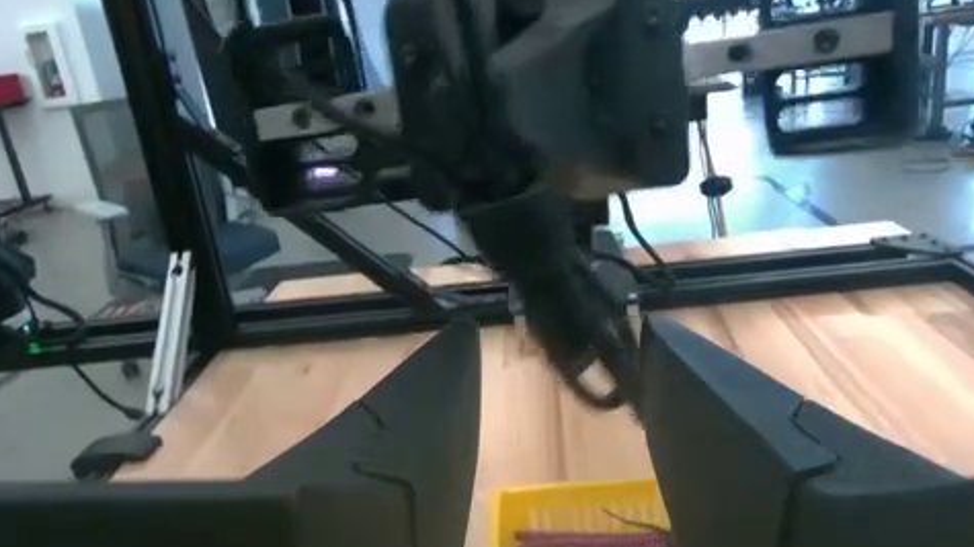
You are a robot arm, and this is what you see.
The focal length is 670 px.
Find the yellow basket and give the pixel.

(583, 543)

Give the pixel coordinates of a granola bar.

no granola bar visible

